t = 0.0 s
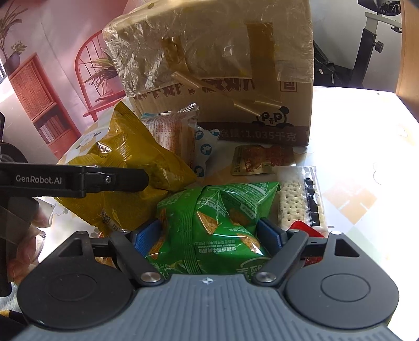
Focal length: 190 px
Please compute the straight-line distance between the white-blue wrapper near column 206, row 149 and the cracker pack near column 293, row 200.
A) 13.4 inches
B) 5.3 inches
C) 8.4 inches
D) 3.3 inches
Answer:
B
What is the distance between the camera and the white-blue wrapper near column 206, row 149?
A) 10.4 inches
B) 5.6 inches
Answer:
A
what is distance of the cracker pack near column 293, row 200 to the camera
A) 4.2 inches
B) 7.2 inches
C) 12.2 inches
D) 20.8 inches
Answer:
B
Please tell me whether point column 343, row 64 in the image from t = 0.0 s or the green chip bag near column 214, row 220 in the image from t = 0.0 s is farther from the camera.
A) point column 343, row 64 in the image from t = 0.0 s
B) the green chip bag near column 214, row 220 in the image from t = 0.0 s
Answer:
A
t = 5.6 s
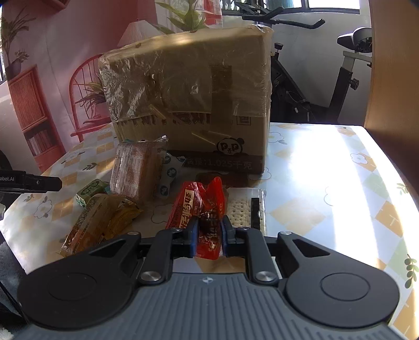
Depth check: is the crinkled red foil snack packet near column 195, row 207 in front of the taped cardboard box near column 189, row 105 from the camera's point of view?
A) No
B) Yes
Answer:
B
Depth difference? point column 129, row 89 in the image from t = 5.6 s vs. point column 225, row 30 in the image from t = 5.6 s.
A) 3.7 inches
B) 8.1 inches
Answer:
A
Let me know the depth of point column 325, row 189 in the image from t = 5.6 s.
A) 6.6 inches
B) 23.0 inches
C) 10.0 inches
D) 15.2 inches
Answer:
C
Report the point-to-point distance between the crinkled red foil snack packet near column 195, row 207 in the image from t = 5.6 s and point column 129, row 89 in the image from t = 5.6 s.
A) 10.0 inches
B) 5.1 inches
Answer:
A
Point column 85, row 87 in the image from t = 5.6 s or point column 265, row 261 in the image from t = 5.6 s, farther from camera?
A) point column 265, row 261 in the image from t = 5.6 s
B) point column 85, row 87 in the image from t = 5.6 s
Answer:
B
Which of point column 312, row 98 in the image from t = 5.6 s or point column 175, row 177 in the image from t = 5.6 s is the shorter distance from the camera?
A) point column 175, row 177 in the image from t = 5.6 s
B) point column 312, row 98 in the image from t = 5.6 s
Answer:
A
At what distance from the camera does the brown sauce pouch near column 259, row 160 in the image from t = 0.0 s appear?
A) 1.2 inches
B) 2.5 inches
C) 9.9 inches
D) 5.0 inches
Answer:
C
